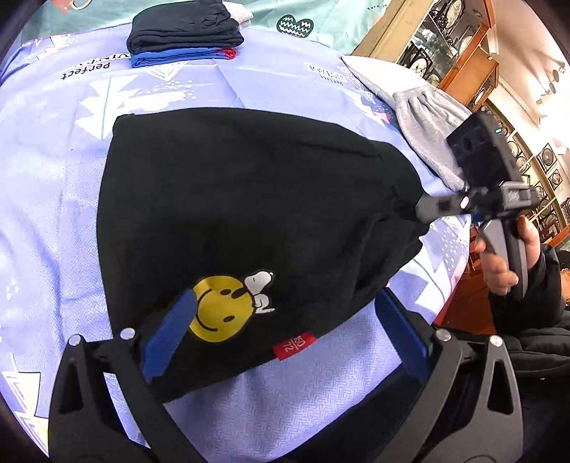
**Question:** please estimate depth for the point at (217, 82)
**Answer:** Approximately 0.295 m

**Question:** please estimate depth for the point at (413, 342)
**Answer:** Approximately 0.065 m

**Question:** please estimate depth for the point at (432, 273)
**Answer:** Approximately 0.208 m

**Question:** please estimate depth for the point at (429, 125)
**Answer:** Approximately 0.481 m

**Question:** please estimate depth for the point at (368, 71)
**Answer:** Approximately 0.594 m

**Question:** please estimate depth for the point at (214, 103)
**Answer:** Approximately 0.266 m

